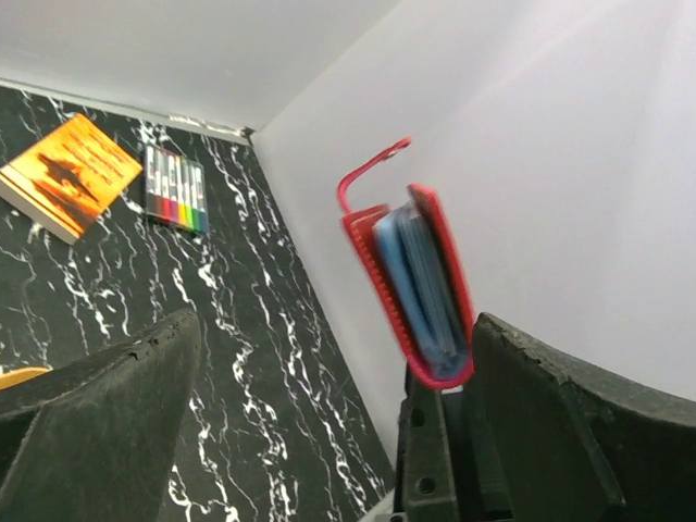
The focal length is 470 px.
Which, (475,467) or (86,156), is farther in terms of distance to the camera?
(86,156)

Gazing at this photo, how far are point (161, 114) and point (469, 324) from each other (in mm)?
783

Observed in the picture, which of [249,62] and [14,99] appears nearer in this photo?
[14,99]

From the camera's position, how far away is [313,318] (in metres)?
0.847

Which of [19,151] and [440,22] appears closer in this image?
[19,151]

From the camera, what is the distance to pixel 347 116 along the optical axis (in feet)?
2.898

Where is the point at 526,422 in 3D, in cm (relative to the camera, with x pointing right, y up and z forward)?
(4.1, -3.7, 10.7)

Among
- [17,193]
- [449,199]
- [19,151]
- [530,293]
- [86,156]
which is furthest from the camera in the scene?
[449,199]

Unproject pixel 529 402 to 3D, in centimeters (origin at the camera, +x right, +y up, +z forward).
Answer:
(4.1, -3.2, 10.5)

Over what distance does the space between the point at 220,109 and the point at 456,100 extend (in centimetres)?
43.3

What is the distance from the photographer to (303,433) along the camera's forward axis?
0.691 meters

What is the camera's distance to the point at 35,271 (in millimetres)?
510

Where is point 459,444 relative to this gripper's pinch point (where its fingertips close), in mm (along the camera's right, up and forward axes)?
(54, -62, 58)

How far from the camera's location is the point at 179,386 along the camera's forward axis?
130 millimetres

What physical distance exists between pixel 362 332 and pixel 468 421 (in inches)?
26.04

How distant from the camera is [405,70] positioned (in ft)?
2.681

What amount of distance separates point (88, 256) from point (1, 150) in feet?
0.521

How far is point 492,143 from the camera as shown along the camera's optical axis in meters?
0.737

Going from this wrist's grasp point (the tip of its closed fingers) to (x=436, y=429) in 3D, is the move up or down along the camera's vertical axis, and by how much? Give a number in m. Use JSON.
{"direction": "down", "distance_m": 0.057}

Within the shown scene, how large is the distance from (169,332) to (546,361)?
0.092 m

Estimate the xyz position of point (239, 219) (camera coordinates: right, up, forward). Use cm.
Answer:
(-19.1, 7.4, 82.8)

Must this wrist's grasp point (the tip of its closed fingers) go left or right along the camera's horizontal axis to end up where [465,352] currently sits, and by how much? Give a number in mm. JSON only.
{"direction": "right", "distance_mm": 48}

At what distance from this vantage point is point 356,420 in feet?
2.611

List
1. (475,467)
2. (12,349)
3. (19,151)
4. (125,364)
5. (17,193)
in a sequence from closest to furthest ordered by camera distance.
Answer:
1. (125,364)
2. (475,467)
3. (12,349)
4. (17,193)
5. (19,151)

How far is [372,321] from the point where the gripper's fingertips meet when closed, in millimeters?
717

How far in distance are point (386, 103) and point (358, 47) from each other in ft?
0.427

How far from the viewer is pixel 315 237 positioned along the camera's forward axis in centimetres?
92.7
